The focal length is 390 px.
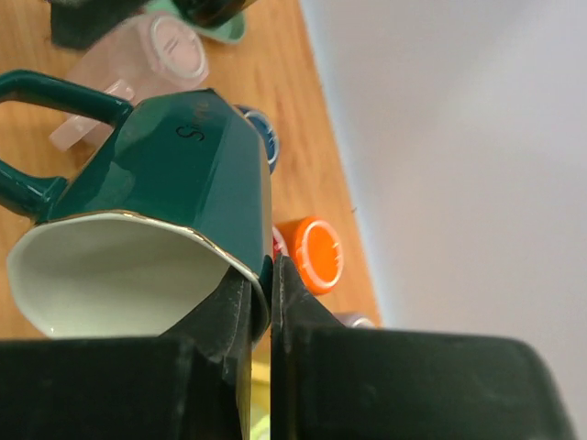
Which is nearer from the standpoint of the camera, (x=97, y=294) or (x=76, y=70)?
(x=97, y=294)

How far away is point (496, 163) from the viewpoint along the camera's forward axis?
0.57 metres

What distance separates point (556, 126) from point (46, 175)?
0.58 meters

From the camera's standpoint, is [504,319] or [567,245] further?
[504,319]

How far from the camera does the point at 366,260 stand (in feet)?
2.20

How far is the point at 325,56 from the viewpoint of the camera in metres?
0.69

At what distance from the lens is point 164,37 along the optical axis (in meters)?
0.27

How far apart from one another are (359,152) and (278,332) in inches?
24.70

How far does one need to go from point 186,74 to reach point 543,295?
1.755ft

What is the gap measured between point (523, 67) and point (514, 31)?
4.9 centimetres

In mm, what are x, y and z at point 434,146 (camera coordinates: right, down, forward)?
(211, -111, 611)

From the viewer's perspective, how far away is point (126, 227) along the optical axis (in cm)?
12.6

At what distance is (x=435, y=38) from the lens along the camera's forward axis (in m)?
0.59

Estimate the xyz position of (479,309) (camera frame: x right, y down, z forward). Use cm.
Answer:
(27.1, 13.2, 60.1)

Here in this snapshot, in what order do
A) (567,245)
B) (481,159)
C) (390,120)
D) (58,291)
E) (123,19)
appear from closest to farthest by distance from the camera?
(58,291), (123,19), (567,245), (481,159), (390,120)

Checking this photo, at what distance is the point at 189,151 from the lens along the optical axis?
128mm

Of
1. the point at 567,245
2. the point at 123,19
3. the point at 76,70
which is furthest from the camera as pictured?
the point at 567,245

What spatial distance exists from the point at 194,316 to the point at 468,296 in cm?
59.9

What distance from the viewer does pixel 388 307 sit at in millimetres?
678

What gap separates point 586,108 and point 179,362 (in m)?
0.62

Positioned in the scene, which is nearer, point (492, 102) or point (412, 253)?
point (492, 102)

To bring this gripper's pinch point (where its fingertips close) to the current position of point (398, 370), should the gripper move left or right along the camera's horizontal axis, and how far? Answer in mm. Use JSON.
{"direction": "right", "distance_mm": 27}

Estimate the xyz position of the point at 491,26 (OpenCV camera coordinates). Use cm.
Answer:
(26.7, -26.3, 55.3)

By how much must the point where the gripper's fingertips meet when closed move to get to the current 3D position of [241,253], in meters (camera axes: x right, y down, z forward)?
(0.003, -0.008, -0.036)

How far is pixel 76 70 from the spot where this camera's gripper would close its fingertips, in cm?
25.0

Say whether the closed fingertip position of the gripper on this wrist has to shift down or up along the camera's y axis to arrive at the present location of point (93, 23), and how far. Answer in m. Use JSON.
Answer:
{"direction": "up", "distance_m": 0.098}

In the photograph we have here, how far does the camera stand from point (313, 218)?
0.42 meters
